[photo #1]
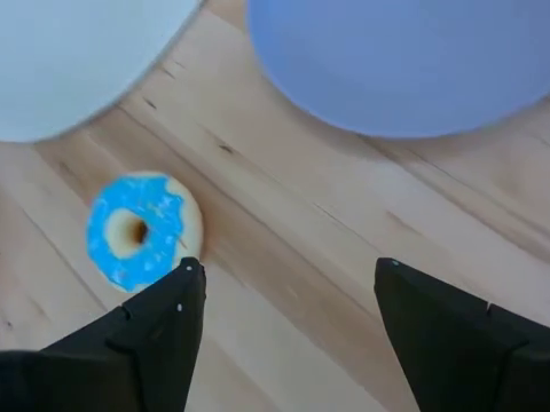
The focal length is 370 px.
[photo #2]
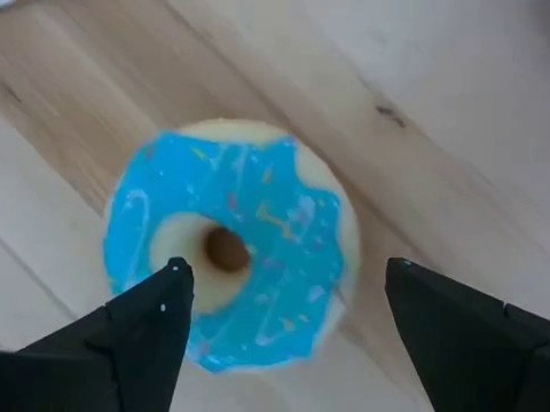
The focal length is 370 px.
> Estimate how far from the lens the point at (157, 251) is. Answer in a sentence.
The camera is separated from the point at (157, 251) by 4.3 inches.
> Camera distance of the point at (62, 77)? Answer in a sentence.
The point at (62, 77) appears at a camera distance of 5.3 inches.
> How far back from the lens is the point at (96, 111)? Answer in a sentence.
The camera is separated from the point at (96, 111) by 5.3 inches.
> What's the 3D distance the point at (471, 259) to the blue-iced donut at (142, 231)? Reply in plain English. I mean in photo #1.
Straight-line distance, the point at (471, 259) to the blue-iced donut at (142, 231): 7.8 inches.
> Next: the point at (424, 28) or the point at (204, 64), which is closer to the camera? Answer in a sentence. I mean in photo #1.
In the comparison between the point at (424, 28) and the point at (204, 64), the closer to the camera is the point at (424, 28).
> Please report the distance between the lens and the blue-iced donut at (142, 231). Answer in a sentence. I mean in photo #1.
The distance between the lens and the blue-iced donut at (142, 231) is 9.7 inches.
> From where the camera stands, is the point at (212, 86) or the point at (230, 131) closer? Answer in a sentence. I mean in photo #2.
Looking at the point at (212, 86) and the point at (230, 131), the camera sits closer to the point at (230, 131).
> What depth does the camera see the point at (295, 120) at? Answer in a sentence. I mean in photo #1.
Measured from the camera, the point at (295, 120) is 9.6 inches away.
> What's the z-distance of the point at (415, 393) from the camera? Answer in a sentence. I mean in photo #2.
Seen from the camera, the point at (415, 393) lies at a depth of 5.3 inches.
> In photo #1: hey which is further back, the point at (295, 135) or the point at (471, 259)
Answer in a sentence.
Of the point at (295, 135) and the point at (471, 259), the one with the larger depth is the point at (295, 135).
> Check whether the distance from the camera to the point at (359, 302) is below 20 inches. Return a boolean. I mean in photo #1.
true
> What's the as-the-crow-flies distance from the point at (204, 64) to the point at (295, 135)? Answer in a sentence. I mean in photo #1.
The distance of the point at (204, 64) from the point at (295, 135) is about 3.6 inches.
